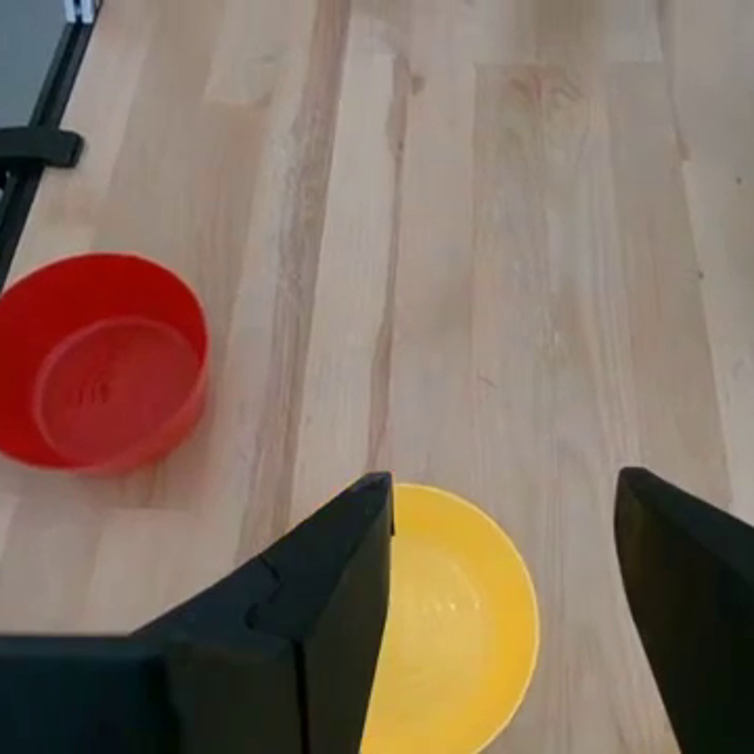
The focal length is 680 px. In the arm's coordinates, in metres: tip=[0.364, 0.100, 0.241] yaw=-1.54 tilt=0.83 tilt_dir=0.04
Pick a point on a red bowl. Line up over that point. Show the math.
Red bowl: at (86, 363)
Going straight down, the gripper lands at: (455, 648)
Error right in the picture ≈ -0.207 m
Error up in the picture ≈ 0.147 m
Picture right, in the arm's axes = (cos(yaw), sin(yaw)) = (cos(-1.54), sin(-1.54)) = (0.031, -1.000)
Picture up, in the arm's axes = (-sin(yaw), cos(yaw)) = (1.000, 0.031)
Move = error right × picture right + error up × picture up = -0.207 × (0.031, -1.000) + 0.147 × (1.000, 0.031) = (0.141, 0.212) m
Target = tip + move = (0.364, 0.100) + (0.141, 0.212) = (0.505, 0.312) m
Distance to move = √(0.141² + 0.212²) = 0.255 m
Lined up already (within 0.02 m)? 0.255 ≥ 0.02, so no
